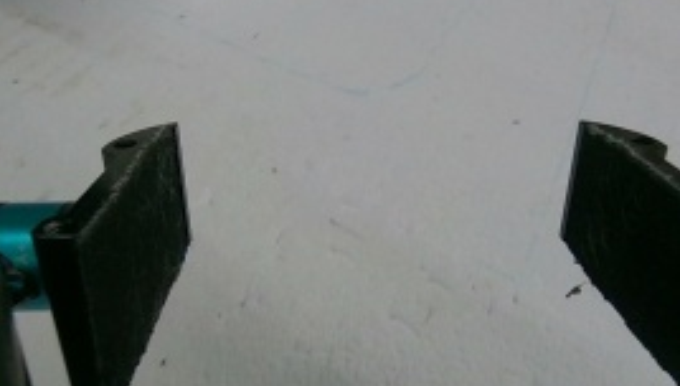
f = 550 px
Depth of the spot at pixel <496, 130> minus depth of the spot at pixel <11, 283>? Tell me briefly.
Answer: 6.0 inches behind.
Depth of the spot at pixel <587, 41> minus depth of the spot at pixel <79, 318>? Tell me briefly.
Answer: 8.1 inches behind.
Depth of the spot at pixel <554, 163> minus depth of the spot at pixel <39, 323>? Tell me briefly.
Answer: 2.5 inches behind.
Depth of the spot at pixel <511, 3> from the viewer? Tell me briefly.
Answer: 11.7 inches or so.
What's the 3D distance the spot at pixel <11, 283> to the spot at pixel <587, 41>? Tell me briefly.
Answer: Roughly 11.0 inches in a straight line.
